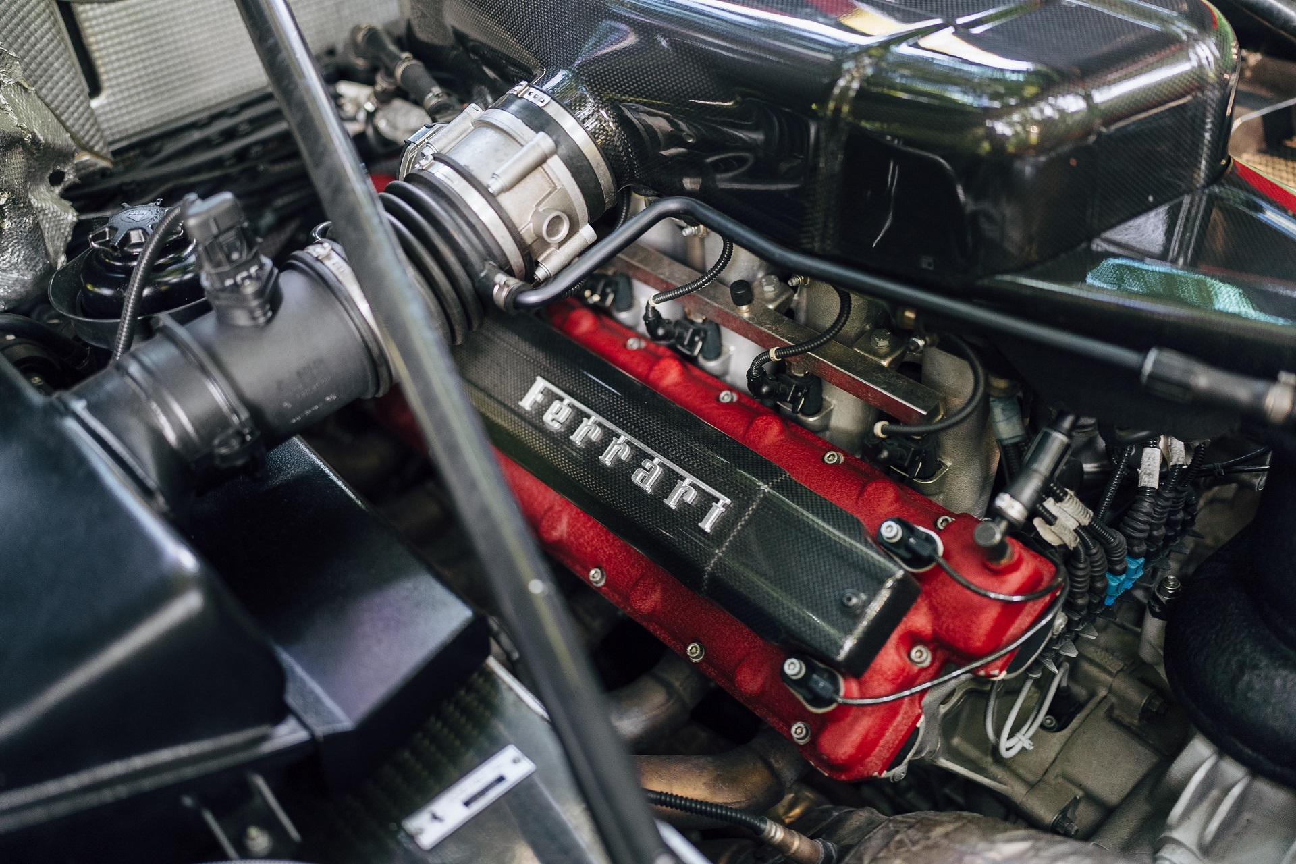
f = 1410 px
A straight line from the black rubber hose seen at <828, 276> to the black intake pipe seen at <231, 387> would be 40 centimeters long.
From where the picture was taken, the black rubber hose seen at <828, 276> is about 95 centimeters away.
Measured from the camera, the hose clamp seen at <356, 306> is 93 centimeters away.
Measured point to point, the hose clamp seen at <356, 306> and the metal pipe seen at <726, 777> are 43 centimeters apart.
Between the metal pipe seen at <726, 777> and the black intake pipe seen at <231, 387>, the lens is nearest to the black intake pipe.
The carbon fiber cover plate seen at <684, 495> lies at a distance from the red ferrari engine seen at <777, 665> of about 14 centimeters.
In this photo, of the carbon fiber cover plate seen at <684, 495> and the spot at pixel <1261, 85>, the one closer to the camera is the carbon fiber cover plate seen at <684, 495>.
